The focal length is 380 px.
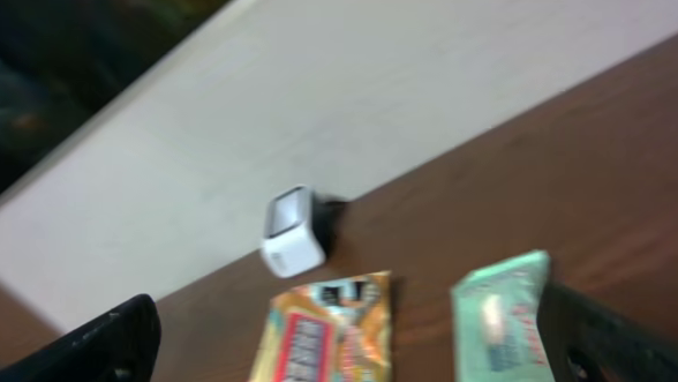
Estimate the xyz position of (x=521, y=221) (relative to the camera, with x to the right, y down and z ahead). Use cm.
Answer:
(18.4, 3.0, 37.6)

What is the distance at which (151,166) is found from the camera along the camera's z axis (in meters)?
0.689

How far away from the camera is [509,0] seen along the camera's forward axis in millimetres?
498

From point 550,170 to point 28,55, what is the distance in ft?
2.827

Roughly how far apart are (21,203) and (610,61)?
3.595 feet

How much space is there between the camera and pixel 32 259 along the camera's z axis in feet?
2.770

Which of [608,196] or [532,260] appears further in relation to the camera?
[608,196]

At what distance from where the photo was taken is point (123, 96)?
650 mm

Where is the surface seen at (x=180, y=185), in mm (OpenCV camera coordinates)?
(-297, -11, 699)

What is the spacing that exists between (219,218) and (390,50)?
0.439 meters

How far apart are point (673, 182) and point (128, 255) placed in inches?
35.18

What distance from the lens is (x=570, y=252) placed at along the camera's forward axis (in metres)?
0.312

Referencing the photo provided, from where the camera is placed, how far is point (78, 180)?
72.7 cm

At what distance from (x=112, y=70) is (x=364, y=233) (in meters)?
0.533

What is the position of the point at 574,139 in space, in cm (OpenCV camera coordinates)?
(27.5, -6.1, 43.2)

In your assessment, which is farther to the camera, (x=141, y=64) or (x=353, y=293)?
(x=141, y=64)

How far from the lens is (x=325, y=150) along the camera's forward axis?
0.630m

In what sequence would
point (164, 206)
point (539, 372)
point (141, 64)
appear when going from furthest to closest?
1. point (164, 206)
2. point (141, 64)
3. point (539, 372)

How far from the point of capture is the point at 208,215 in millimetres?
722

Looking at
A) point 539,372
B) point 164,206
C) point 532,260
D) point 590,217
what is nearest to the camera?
point 539,372

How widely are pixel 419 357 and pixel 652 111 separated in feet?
1.172

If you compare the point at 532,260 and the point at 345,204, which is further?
the point at 345,204

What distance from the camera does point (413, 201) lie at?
53.3 cm
